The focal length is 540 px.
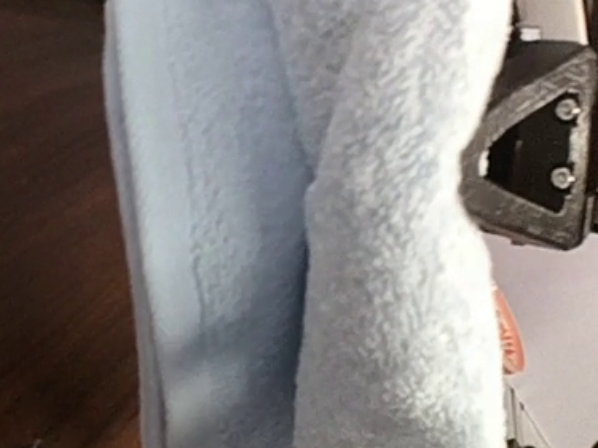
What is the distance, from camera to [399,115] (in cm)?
8.7

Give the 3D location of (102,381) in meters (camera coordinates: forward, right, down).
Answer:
(0.185, -0.073, 0.059)

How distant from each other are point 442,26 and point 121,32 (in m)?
0.065

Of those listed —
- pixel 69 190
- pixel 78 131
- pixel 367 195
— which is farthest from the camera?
pixel 78 131

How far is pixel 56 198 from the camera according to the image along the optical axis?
8.35 inches

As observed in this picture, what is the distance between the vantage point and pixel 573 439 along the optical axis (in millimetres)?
634

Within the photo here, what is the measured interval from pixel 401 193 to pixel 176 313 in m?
0.050

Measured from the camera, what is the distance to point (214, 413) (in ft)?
0.376

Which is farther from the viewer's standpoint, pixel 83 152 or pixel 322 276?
pixel 83 152

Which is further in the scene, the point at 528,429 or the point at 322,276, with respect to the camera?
the point at 528,429

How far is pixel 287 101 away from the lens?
0.347 ft

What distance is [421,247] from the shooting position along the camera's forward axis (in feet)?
0.288

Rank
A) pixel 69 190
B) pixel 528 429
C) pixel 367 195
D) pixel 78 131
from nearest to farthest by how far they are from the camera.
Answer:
pixel 367 195 → pixel 69 190 → pixel 78 131 → pixel 528 429

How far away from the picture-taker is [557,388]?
610mm

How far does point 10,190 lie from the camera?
0.633ft

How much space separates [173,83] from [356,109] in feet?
0.129

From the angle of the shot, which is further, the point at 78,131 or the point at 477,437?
the point at 78,131

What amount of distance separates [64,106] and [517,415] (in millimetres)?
596

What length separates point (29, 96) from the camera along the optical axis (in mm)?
227

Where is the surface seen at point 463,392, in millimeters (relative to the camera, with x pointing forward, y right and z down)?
(92, 30, 31)

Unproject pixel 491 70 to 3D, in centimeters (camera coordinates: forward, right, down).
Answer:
(9.3, 3.6, -2.8)

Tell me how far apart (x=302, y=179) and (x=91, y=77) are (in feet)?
0.703

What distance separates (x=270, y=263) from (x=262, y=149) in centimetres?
2.3
